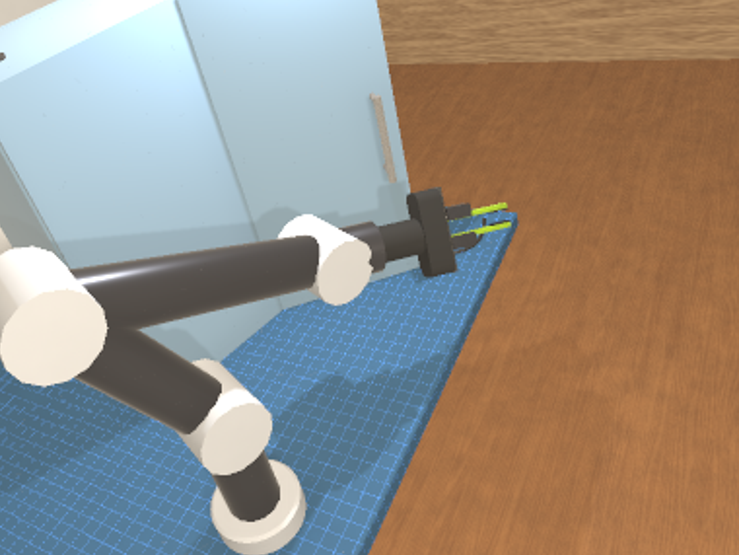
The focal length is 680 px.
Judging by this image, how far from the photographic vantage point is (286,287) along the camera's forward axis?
29.57 inches

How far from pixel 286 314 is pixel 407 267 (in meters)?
0.209

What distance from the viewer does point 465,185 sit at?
2566mm

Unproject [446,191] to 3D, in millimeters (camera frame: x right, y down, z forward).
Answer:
(276, -316, 2560)

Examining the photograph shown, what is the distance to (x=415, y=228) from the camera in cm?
85.8

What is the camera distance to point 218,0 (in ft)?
2.639

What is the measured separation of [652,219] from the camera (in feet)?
7.335

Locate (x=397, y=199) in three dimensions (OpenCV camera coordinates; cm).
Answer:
(4.1, -11.8, 104.5)

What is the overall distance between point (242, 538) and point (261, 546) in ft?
0.077

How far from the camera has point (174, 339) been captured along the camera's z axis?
3.152 ft

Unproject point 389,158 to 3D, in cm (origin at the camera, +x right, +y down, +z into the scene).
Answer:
(2.8, -16.6, 95.9)

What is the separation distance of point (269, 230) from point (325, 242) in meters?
0.241

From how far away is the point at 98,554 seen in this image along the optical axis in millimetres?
819

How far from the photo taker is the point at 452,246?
0.888 metres

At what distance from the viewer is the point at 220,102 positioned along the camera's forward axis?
2.883 feet

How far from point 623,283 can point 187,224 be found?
147.8 centimetres
